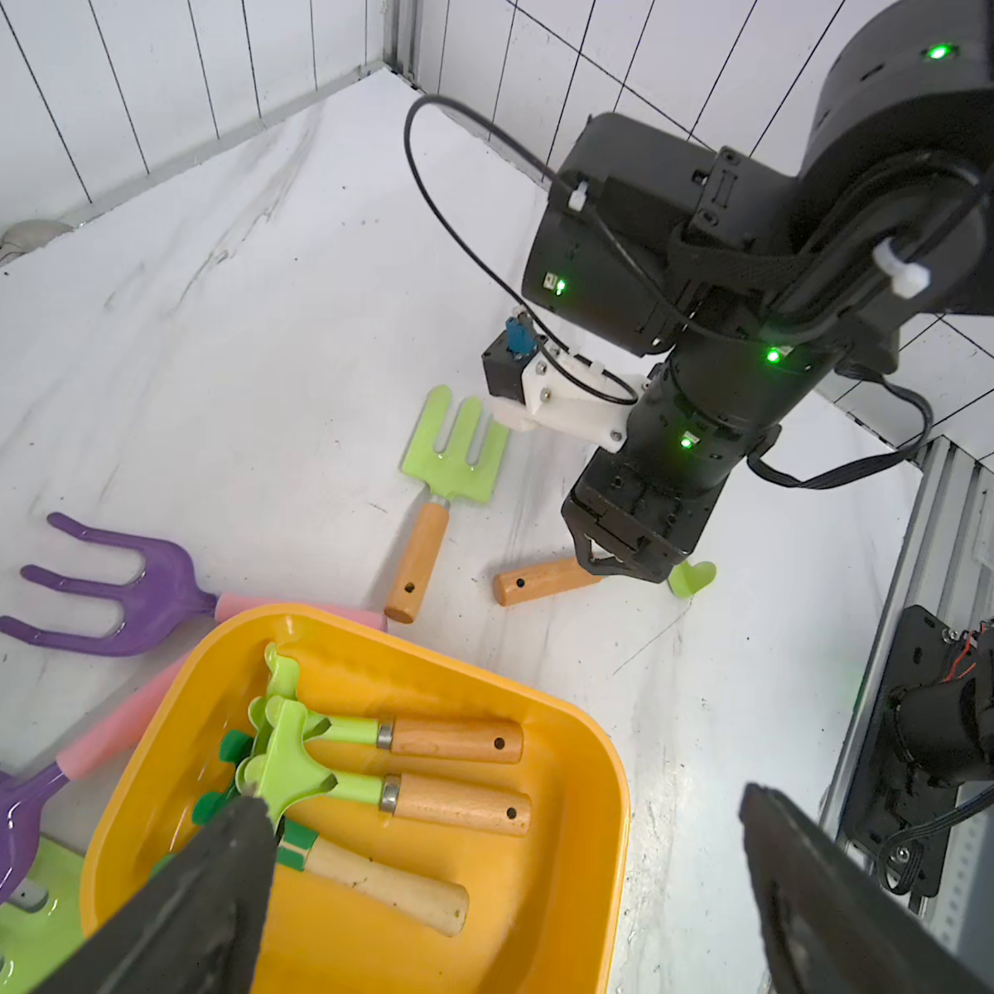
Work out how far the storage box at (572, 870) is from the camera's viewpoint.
I'd estimate 32.1 cm.
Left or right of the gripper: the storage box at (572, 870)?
Right.
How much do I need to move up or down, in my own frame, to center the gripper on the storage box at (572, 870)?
You need 23.6 cm down.
